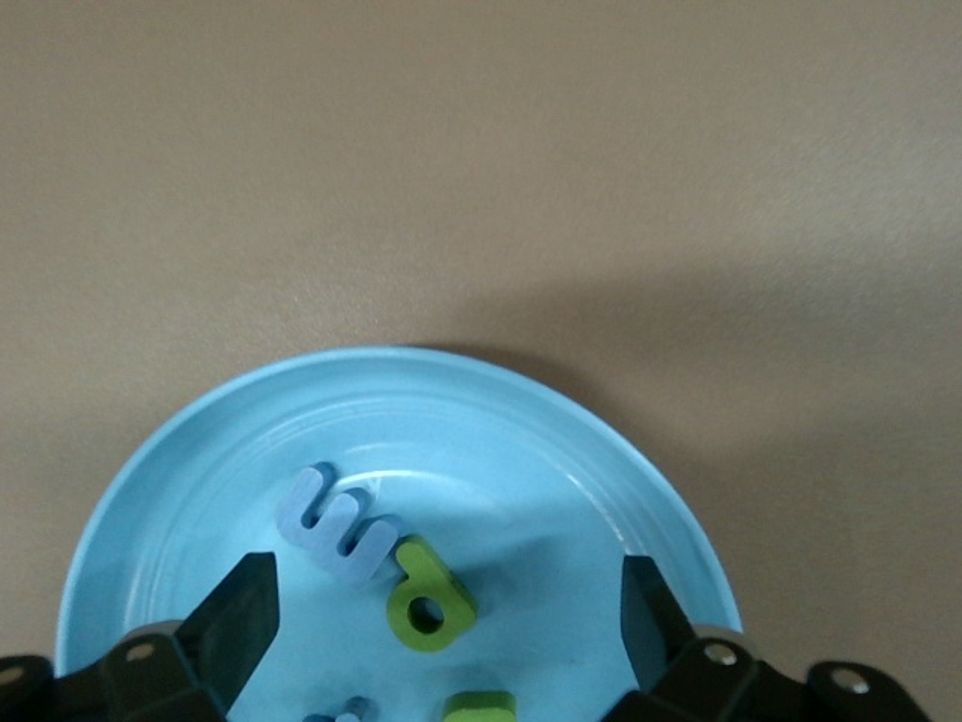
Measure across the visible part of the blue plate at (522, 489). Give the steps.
Physical span ≈ 17.4 cm
Edges: (84, 534), (704, 534)
Span in pixels = 704 − 84 = 620 px
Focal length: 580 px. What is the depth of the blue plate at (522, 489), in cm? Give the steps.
Distance = focal length × physical span / span in pixels = 580 × 17.4 / 620 = 16.3 cm
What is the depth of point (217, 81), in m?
0.184
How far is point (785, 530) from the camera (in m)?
0.178
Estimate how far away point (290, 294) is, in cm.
18.6
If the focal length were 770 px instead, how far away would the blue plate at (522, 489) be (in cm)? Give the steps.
Distance = focal length × physical span / span in pixels = 770 × 17.4 / 620 = 21.6 cm
